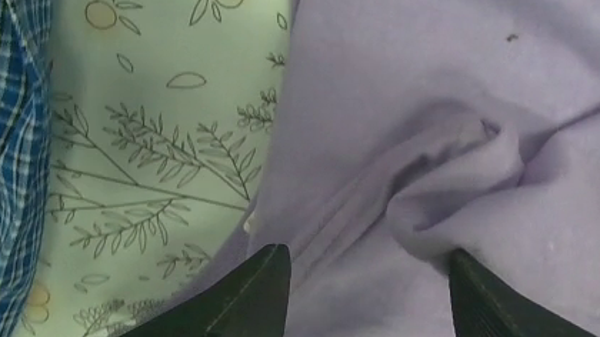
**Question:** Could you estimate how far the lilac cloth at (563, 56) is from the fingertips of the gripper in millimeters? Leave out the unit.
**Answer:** 85

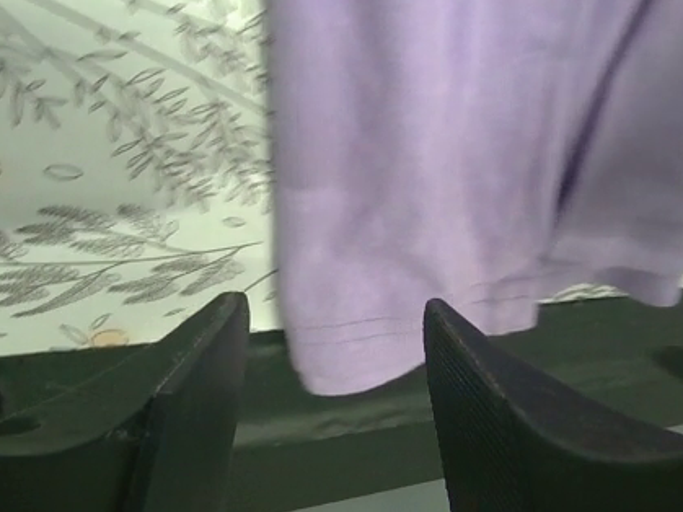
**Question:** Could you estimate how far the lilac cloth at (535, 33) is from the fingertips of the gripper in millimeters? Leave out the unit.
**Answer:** 95

